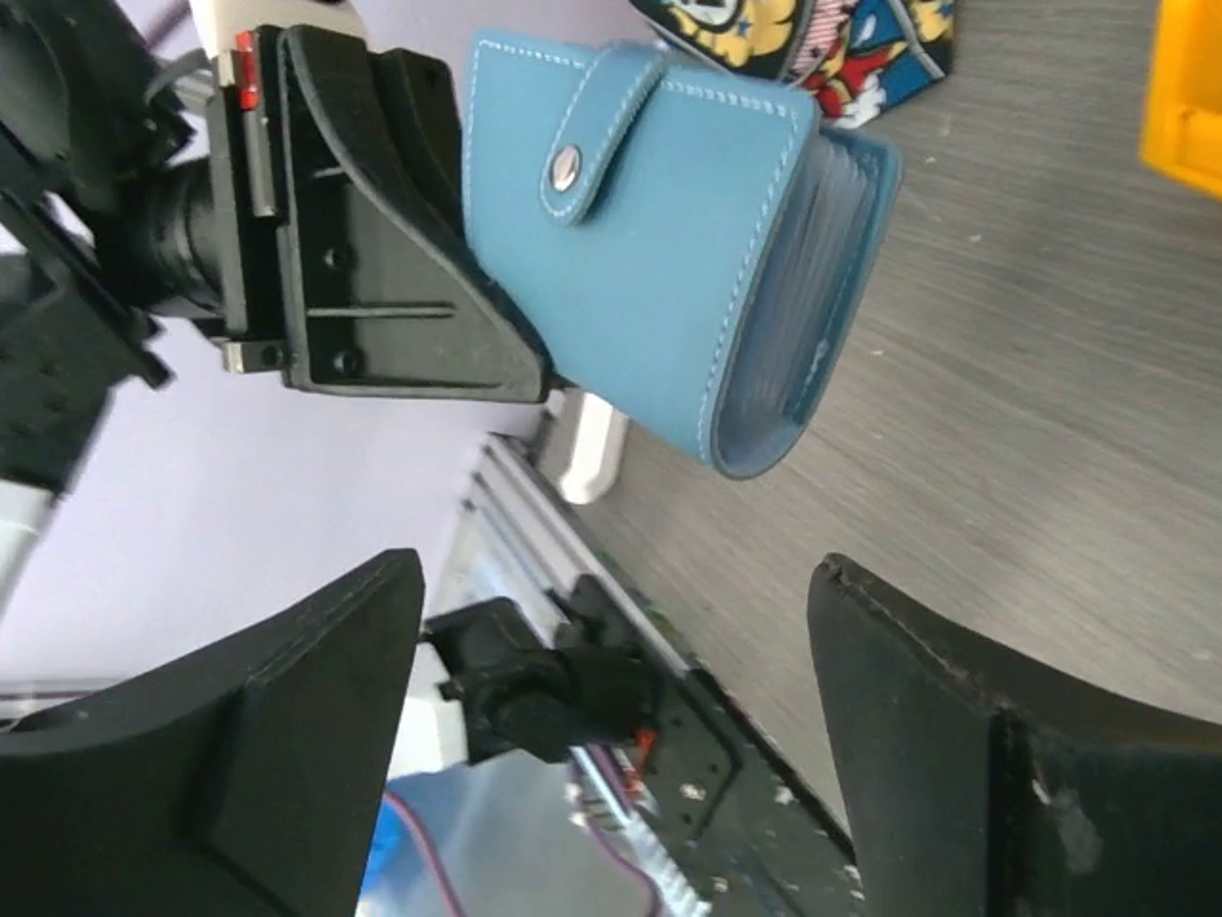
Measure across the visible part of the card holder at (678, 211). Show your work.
Physical size ≈ 7.1 cm
Opposite edges: (595, 391), (702, 69)
Size in the image = sqrt((702 - 595)^2 + (391 - 69)^2) = 339 px
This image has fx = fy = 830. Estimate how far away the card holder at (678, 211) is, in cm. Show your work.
Distance from the camera = focal length * physical size / size in the image = 830 * 7.1 / 339 = 17.4 cm
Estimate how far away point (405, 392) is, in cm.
22.7
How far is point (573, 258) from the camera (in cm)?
18.5
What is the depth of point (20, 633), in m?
0.642
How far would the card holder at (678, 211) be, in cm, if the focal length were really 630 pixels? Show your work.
Distance from the camera = focal length * physical size / size in the image = 630 * 7.1 / 339 = 13.2 cm
